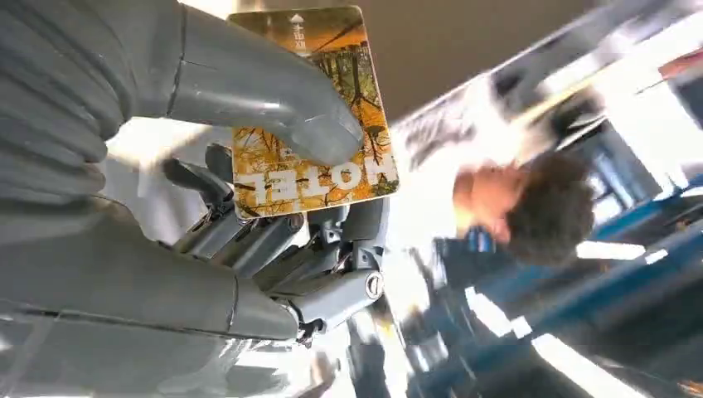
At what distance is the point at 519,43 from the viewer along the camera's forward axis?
27.2 centimetres

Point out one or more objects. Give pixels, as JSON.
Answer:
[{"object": "card", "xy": [330, 184]}]

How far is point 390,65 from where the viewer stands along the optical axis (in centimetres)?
29.7

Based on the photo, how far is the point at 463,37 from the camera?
287mm

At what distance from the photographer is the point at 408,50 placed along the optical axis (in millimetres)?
296

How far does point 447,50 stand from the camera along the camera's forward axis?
0.287 metres
